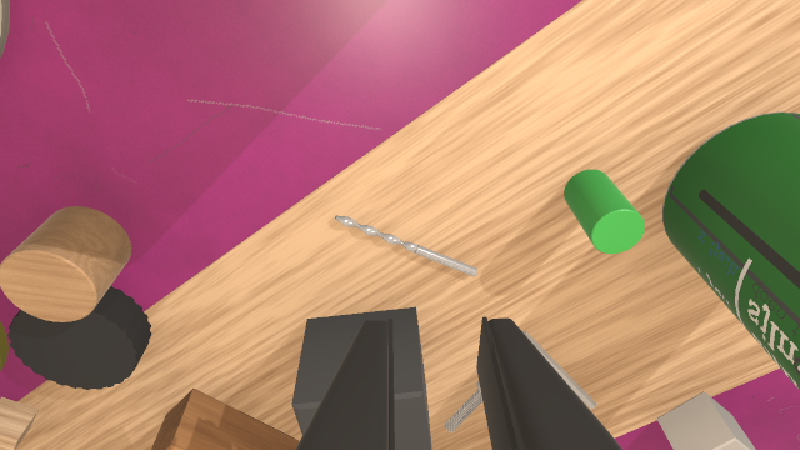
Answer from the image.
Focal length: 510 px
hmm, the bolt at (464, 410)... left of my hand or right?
right
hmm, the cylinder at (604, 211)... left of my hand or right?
right
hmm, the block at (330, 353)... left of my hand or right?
left
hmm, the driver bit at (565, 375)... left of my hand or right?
right
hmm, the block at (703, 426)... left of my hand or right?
right
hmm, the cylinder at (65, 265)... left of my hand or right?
left
